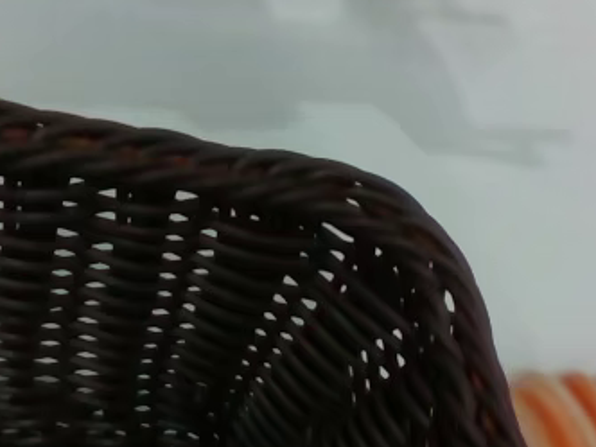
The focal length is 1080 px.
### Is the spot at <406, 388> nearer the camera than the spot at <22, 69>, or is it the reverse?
spot at <406, 388>

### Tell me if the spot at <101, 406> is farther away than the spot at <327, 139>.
Nope

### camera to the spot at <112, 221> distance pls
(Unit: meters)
0.222

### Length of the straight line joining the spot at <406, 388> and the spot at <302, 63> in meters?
0.235

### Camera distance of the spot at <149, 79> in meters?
0.391

